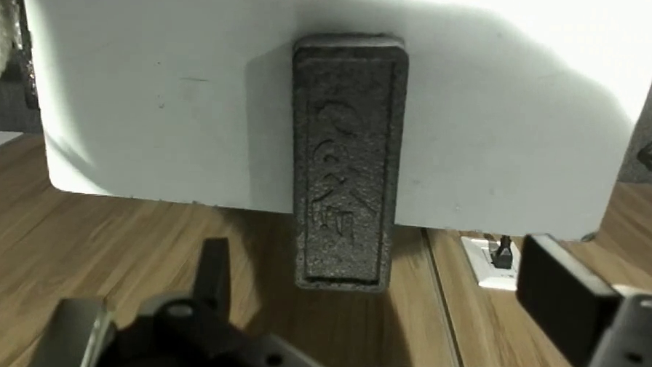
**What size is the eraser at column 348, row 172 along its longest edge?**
approx. 12.3 centimetres

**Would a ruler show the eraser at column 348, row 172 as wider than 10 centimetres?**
no

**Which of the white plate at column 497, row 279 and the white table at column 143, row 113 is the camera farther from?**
the white plate

